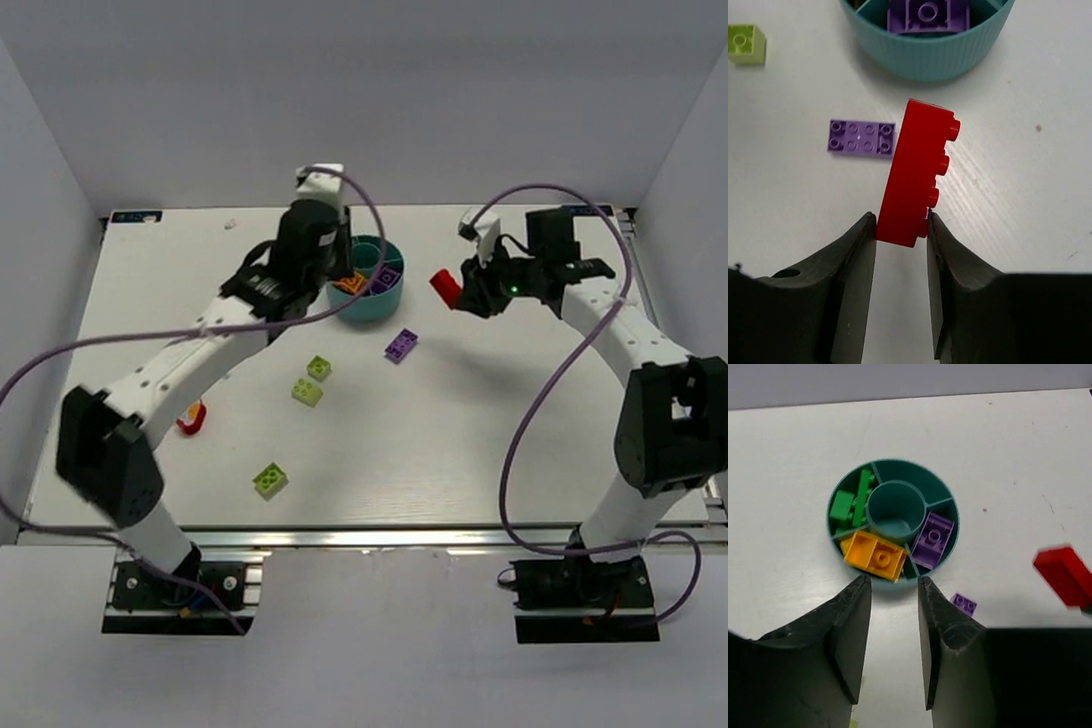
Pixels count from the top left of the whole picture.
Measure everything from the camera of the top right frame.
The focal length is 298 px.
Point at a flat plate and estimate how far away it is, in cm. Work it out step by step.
Pixel: (862, 137)
Endpoints: (860, 156), (863, 121)
Size in the image = sqrt((863 - 860)^2 + (156 - 121)^2) = 35 px
Actual size: about 3.3 cm
Distance from the camera = focal length * actual size / size in the image = 298 * 3.3 / 35 = 28.1 cm
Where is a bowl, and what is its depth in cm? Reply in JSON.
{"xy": [930, 61], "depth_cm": 23.4}
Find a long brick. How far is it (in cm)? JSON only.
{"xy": [916, 178], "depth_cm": 12.7}
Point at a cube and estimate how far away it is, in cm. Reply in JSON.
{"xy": [744, 42], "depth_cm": 29.2}
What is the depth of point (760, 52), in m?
0.30
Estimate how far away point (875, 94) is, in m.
0.30
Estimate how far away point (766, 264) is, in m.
0.29
